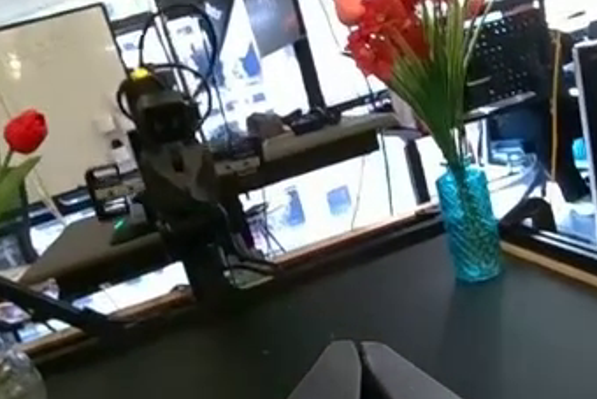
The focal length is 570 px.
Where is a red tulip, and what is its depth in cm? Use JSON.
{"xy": [27, 129], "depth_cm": 56.8}
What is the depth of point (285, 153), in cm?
108.9
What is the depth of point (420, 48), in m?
0.527
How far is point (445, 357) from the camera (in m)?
0.490
